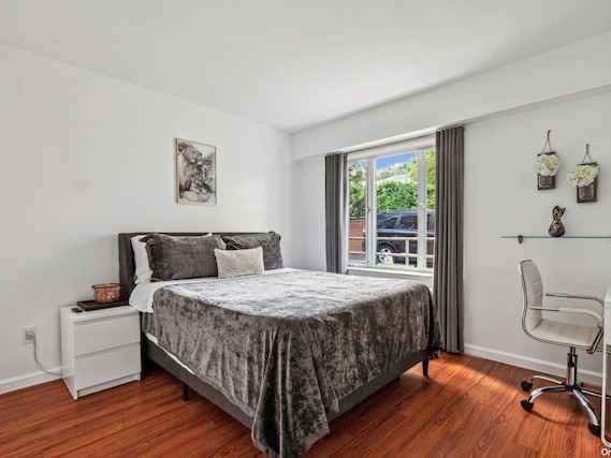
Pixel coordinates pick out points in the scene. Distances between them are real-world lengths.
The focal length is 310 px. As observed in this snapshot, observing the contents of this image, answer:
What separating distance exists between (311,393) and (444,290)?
86.3 inches

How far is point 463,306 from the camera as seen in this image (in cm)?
308

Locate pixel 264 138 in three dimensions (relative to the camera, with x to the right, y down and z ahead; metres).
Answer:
(-0.57, -1.27, 4.37)

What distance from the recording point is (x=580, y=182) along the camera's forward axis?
7.70 ft

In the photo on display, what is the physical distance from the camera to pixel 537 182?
263cm

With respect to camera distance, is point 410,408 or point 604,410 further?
point 410,408

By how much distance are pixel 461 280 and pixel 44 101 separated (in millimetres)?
4079

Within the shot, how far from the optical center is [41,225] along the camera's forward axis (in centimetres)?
264

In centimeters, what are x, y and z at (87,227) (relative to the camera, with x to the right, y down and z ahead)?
(-195, -1, 286)

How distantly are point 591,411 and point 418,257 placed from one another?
196 cm

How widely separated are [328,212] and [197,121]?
6.55 feet

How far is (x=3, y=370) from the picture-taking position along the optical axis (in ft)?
8.11

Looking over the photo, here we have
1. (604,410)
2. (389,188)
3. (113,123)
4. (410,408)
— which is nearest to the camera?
(604,410)

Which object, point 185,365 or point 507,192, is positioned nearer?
point 185,365

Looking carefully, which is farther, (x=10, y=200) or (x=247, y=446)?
(x=10, y=200)

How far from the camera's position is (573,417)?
194 centimetres

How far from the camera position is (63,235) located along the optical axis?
2.74 m

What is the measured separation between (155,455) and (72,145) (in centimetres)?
254

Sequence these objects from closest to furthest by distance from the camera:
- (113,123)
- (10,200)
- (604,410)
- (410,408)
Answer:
(604,410) → (410,408) → (10,200) → (113,123)

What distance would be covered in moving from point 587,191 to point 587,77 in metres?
0.87

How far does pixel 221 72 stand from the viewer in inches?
114

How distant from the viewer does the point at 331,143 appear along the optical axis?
4157 mm

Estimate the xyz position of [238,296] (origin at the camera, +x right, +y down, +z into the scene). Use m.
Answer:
(-0.46, 0.47, 2.18)
